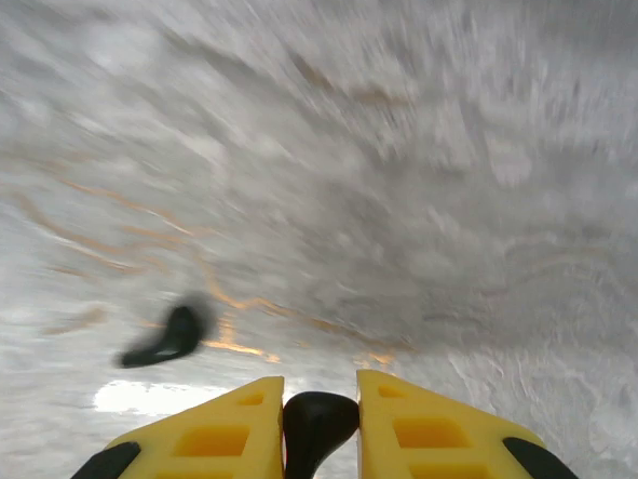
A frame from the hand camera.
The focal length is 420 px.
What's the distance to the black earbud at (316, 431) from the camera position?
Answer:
Looks like 85 millimetres.
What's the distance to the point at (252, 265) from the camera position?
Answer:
Looks like 135 millimetres.
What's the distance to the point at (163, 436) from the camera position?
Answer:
Looks like 66 millimetres.
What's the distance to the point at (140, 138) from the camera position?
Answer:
Looks like 135 millimetres.
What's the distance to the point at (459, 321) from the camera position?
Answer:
Looks like 131 millimetres.
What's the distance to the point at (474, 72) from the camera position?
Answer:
Looks like 124 millimetres.
